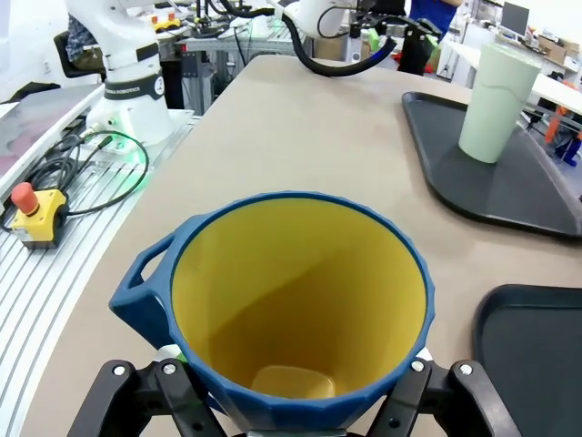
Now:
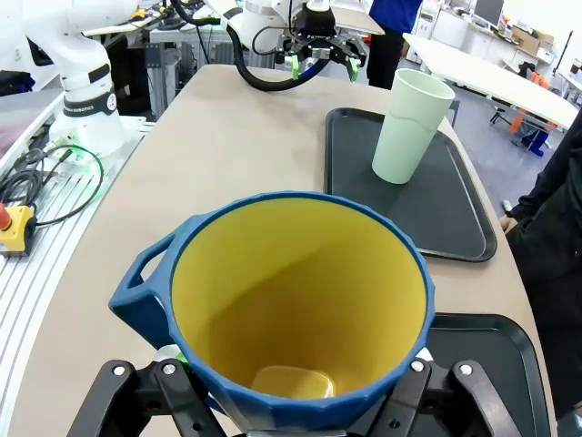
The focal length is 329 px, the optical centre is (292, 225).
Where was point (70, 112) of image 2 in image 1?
[112, 94]
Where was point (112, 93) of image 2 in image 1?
[160, 76]
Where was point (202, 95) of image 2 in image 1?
[258, 80]
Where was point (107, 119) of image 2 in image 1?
[154, 104]
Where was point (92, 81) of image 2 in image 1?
[139, 59]
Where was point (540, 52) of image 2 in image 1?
[567, 61]
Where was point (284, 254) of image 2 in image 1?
moved
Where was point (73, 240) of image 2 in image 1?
[112, 231]
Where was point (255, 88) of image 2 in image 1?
[316, 74]
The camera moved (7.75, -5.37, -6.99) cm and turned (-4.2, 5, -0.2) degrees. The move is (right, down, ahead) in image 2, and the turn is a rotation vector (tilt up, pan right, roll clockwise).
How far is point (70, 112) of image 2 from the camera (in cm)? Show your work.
Same point in image 1: (112, 94)
Lens distortion: too large to triangulate
Depth by eye ~ 55.9 cm
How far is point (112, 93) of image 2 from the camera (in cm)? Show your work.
Same point in image 1: (160, 76)
Lens distortion: too large to triangulate
Depth by eye ~ 60.3 cm
